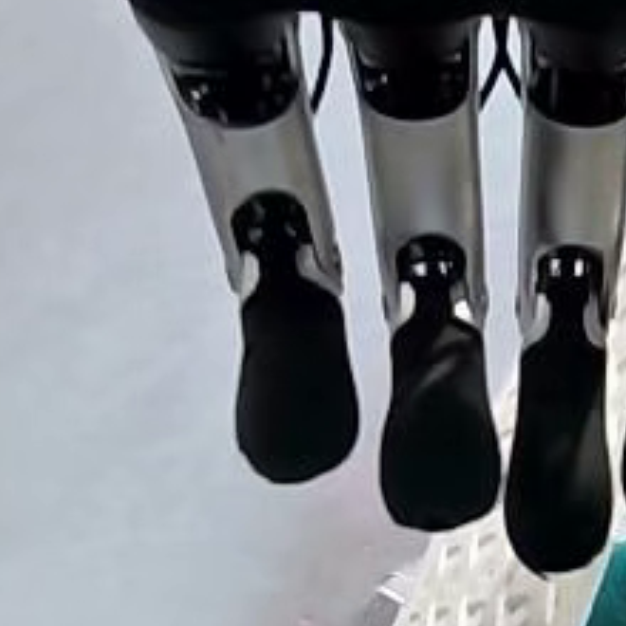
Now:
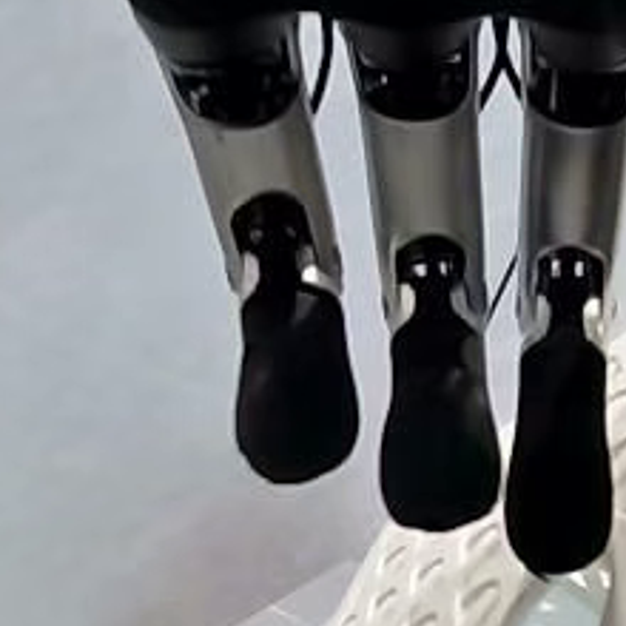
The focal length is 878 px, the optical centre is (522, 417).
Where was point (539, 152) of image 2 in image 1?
on the gripper
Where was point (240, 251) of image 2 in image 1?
on the gripper
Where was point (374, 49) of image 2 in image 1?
on the gripper
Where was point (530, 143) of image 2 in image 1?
on the gripper
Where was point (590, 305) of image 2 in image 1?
on the gripper
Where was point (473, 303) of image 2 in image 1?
on the gripper
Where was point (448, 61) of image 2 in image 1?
on the gripper
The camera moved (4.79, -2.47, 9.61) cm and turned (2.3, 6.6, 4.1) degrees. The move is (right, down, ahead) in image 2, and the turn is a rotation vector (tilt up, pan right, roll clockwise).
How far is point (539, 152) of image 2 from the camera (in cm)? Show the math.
In image 1: it moves with the camera, so can't triangulate
Estimated depth: about 11.2 cm
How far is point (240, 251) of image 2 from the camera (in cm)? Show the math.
In image 1: it moves with the camera, so can't triangulate
Estimated depth: about 11.6 cm
